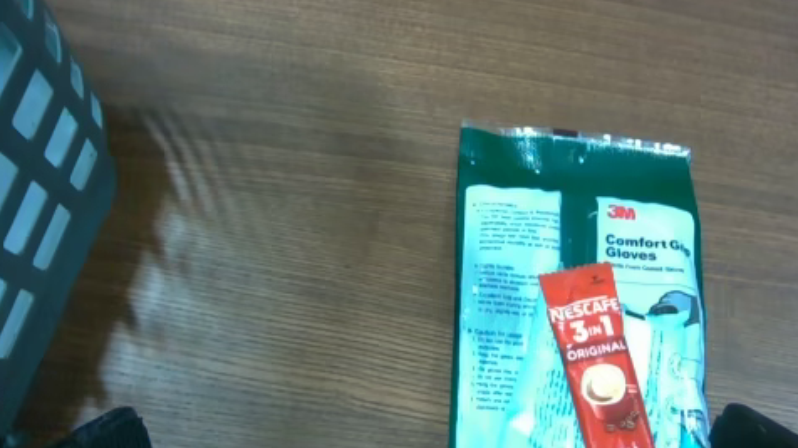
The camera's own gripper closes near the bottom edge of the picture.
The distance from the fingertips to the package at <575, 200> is 219mm.
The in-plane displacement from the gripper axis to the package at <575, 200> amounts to 76mm to the right and 35mm down.
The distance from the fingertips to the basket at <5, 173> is 176mm.
